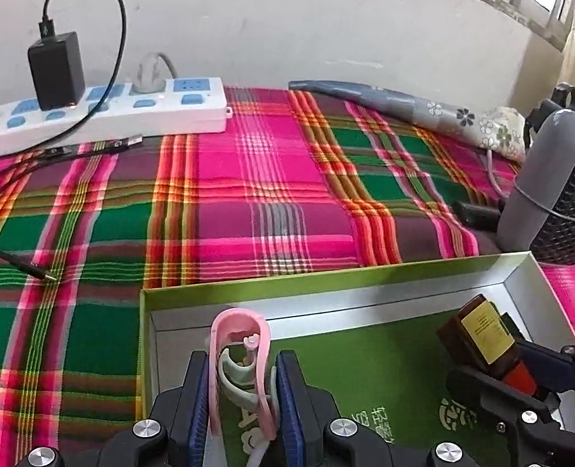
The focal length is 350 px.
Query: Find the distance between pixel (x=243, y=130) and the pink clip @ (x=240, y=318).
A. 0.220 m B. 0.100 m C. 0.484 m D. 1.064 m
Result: A
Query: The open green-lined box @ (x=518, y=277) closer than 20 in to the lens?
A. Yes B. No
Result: A
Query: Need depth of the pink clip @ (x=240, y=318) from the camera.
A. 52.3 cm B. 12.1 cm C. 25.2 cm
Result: B
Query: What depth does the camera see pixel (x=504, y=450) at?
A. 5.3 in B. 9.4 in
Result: A
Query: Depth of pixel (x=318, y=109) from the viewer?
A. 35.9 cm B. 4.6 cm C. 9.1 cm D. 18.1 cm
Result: A
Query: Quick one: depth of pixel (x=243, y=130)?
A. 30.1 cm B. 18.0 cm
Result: A
